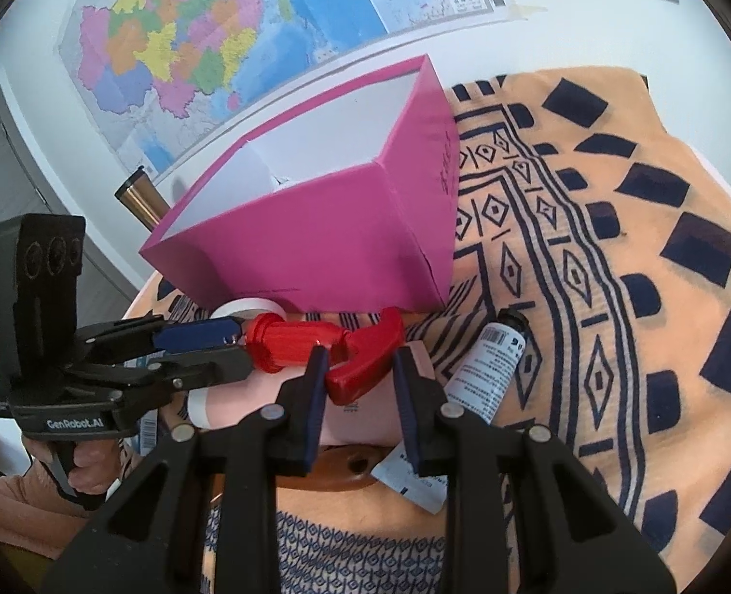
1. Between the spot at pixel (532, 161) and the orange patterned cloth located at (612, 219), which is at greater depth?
The spot at pixel (532, 161)
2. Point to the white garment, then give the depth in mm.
Not found
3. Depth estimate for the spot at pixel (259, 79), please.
341 millimetres
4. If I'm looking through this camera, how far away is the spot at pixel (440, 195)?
180 millimetres
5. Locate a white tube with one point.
(491, 369)
